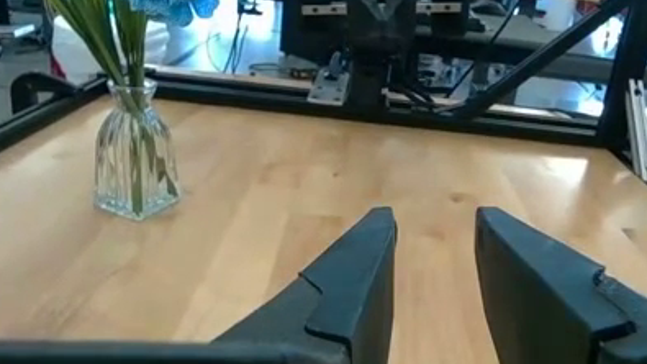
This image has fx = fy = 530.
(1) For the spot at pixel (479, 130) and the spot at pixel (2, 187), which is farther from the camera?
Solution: the spot at pixel (479, 130)
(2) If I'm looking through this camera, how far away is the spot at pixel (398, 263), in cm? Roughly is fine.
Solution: about 45 cm
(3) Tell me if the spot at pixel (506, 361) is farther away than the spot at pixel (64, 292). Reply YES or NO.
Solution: NO
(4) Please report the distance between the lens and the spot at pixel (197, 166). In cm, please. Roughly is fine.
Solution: about 59 cm
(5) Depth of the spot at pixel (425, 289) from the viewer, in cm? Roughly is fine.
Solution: about 41 cm
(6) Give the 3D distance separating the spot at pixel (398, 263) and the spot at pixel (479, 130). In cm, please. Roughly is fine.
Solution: about 40 cm
